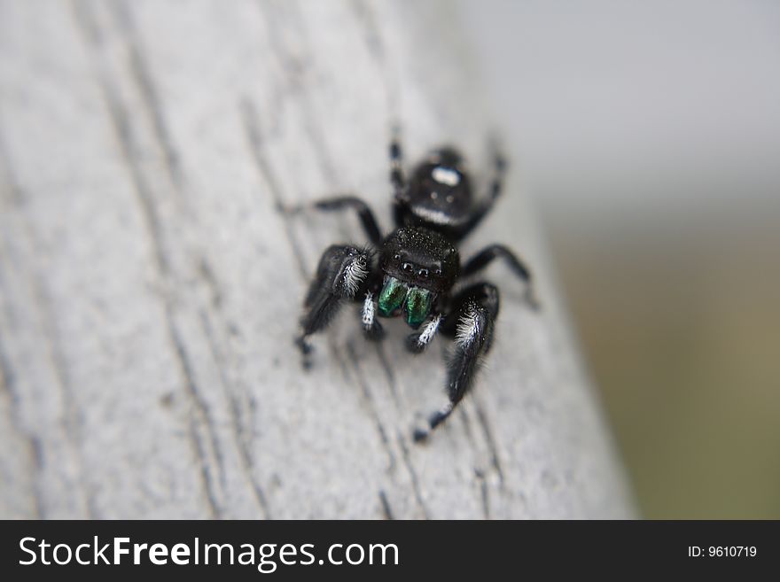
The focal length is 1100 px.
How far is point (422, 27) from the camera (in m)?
0.050
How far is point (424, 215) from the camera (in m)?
0.054
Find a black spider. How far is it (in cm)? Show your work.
Pixel: (418, 267)
Endpoints: (416, 438), (434, 151)
Apparent size = sqrt((434 - 416)**2 + (438 - 151)**2) = 288 px
Actual size ~ 1.3 cm
Distance from the camera = focal length * actual size / apparent size = 1100 * 1.3 / 288 = 5.0 cm
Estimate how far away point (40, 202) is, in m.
0.047
